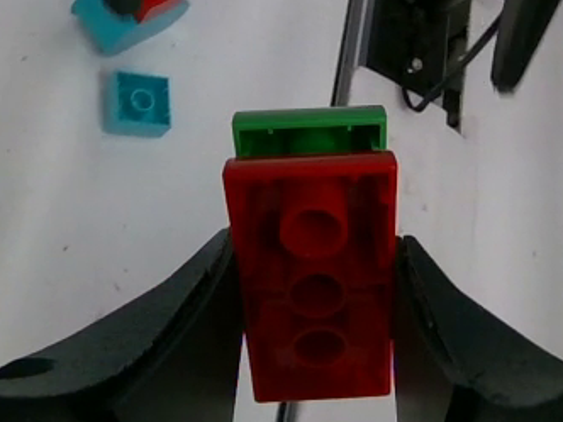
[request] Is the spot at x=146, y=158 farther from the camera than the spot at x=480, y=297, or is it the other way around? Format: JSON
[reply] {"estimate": "spot at x=480, y=297"}
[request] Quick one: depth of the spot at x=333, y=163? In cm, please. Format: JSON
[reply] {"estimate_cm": 12.2}
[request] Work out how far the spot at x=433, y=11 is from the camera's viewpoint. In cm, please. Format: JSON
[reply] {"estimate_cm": 52.5}
